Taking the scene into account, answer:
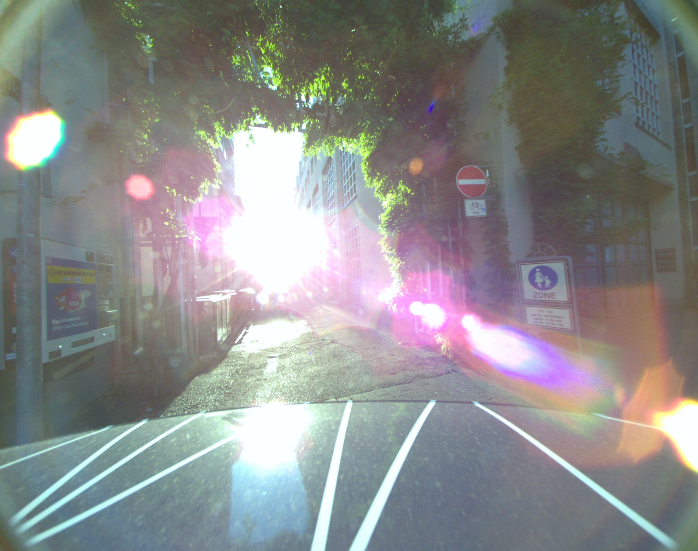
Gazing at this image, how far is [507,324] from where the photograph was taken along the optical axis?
14.1 feet

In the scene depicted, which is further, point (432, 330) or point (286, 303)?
point (286, 303)

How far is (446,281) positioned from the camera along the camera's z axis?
18.2 ft

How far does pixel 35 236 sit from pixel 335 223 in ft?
45.1

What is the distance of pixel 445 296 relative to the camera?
5.17 metres

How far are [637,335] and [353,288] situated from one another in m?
10.5

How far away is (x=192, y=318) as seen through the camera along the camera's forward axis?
14.2 feet

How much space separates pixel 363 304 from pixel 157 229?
875cm

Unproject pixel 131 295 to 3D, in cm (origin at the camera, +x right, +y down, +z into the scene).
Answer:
(-361, 29, 404)

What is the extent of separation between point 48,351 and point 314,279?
1253 inches

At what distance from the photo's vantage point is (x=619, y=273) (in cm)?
825

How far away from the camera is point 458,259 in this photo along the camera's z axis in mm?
5419

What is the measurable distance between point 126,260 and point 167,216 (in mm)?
823

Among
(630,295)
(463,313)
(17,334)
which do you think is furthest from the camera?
(630,295)

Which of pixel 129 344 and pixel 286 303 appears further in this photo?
pixel 286 303

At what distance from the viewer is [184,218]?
4220mm

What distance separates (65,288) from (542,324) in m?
5.79

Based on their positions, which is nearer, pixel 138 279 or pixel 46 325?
pixel 46 325

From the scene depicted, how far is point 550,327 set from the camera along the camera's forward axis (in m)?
3.60

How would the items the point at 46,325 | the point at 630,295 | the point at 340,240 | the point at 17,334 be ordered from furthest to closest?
the point at 340,240
the point at 630,295
the point at 46,325
the point at 17,334

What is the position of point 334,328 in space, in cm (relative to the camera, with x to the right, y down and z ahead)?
(-58, 180, 878)

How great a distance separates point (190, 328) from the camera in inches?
204

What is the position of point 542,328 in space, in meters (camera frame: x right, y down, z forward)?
(2.89, 0.75, 3.70)
